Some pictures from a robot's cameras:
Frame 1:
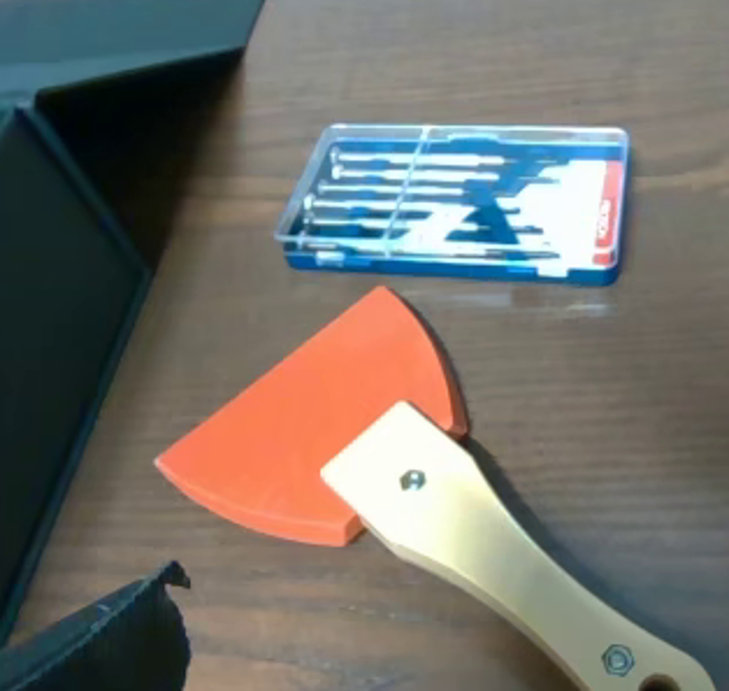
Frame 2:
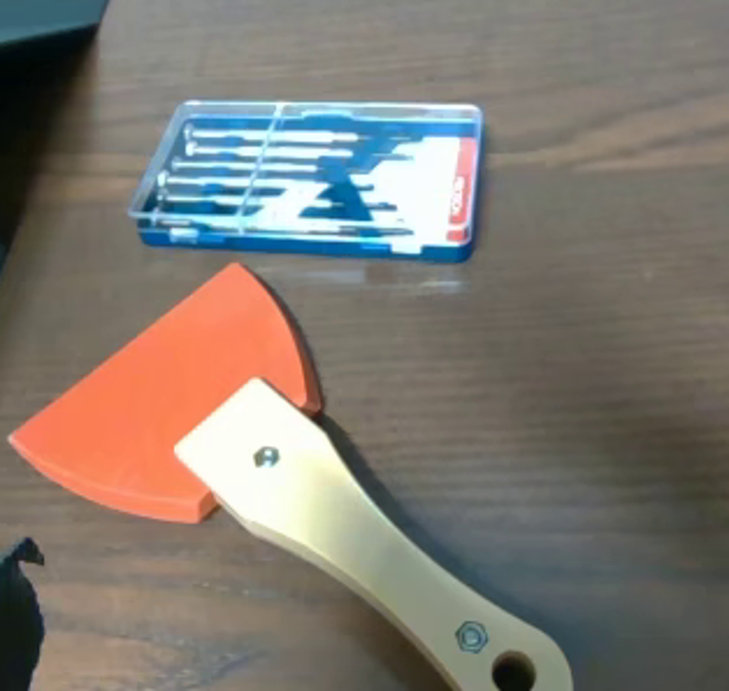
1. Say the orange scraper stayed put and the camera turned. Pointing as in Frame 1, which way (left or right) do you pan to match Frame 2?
Right.
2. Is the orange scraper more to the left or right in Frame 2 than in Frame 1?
Left.
